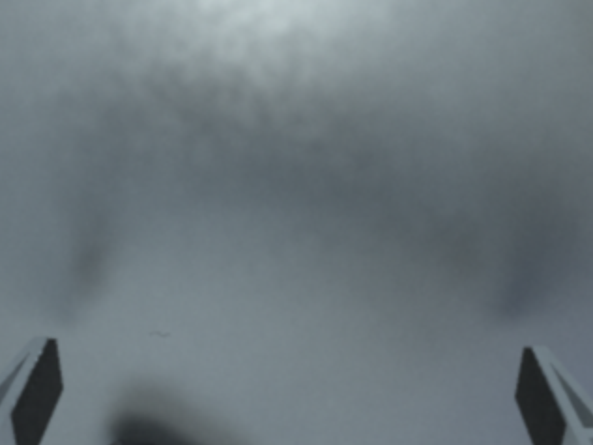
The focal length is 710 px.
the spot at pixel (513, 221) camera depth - 16 cm
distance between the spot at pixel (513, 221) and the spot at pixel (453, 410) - 5 cm
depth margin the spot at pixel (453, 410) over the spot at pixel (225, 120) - 4 cm
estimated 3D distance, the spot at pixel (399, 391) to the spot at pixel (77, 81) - 11 cm
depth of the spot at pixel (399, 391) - 18 cm
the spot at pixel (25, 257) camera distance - 16 cm
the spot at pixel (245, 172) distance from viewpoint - 15 cm
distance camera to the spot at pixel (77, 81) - 14 cm
